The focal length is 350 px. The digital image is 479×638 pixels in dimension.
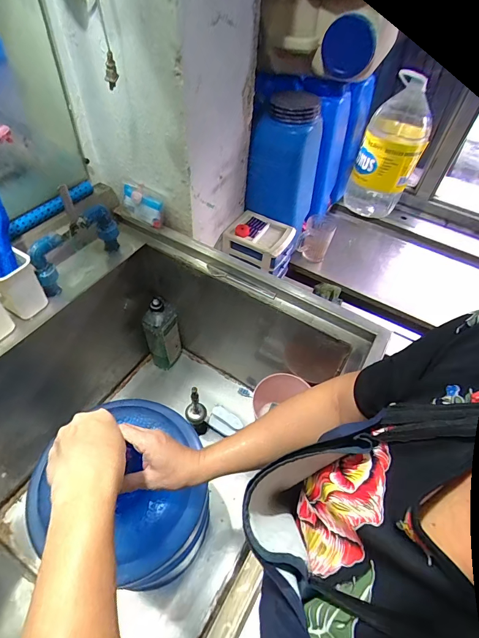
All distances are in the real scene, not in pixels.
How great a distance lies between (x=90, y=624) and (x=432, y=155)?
1.366 meters

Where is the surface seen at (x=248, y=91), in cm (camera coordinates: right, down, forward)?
(1.9, -47.8, 73.0)

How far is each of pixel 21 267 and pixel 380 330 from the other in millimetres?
633

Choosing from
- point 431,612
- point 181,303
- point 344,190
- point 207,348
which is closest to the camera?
point 431,612

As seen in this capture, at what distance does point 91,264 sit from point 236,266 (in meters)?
0.304

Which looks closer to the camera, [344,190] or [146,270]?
[146,270]

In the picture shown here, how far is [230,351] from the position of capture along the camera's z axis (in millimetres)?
1031

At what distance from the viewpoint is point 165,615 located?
67.3cm

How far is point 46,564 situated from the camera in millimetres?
253

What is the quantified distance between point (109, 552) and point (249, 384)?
731 millimetres

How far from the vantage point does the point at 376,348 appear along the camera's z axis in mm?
624

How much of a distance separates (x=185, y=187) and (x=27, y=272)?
334 millimetres

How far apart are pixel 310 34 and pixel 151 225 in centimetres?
54.3

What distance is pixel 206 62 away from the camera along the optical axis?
24.50 inches

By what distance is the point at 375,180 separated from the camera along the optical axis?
3.697 feet

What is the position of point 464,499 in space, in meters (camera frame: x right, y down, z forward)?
(0.130, 0.104, 0.200)

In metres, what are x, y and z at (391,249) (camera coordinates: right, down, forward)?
(0.513, -0.235, 1.176)

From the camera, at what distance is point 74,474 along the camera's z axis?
0.303m

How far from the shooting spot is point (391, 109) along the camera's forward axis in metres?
1.070

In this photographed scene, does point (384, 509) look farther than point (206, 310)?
No

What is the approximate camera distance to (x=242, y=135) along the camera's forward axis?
0.795 m

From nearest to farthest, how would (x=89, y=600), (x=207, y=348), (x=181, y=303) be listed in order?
1. (x=89, y=600)
2. (x=181, y=303)
3. (x=207, y=348)
